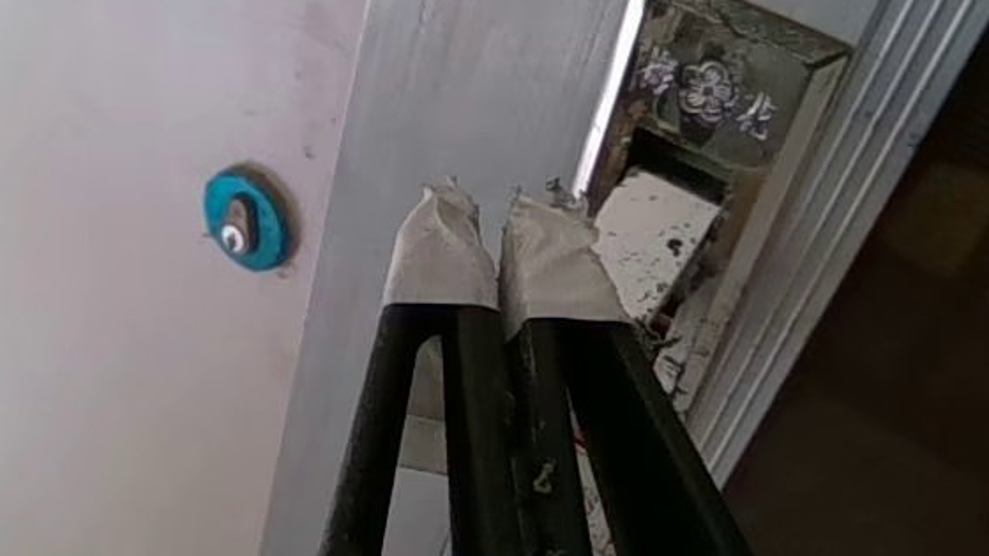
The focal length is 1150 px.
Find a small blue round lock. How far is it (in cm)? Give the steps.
Pixel: (244, 214)
Endpoints: (221, 174), (272, 266)
Span in pixels = √((272 − 221)² + (266 − 174)²) = 105 px
Physical span ≈ 5.0 cm
Distance from the camera = focal length × physical span ÷ span in pixels = 1150 × 5.0 ÷ 105 = 54.8 cm
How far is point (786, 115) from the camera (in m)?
0.153
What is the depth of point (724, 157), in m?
0.157
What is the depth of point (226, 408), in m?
0.608
